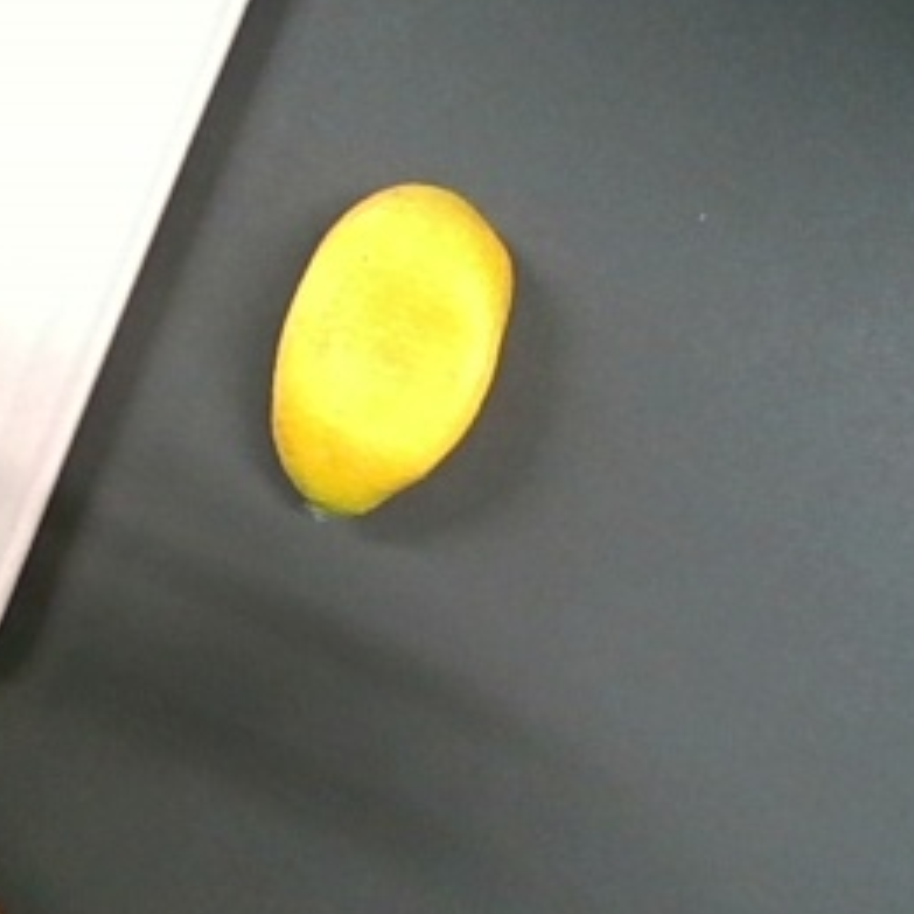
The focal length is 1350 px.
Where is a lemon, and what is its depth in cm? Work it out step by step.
Location: (397, 320)
Edge pixels: (333, 512), (441, 190)
Apparent size = √((441 - 333)² + (512 - 190)²) = 340 px
True size ≈ 8.5 cm
Distance = focal length × true size / apparent size = 1350 × 8.5 / 340 = 33.8 cm
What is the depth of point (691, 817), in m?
0.374
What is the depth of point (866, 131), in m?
0.345
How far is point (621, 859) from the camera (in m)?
0.379
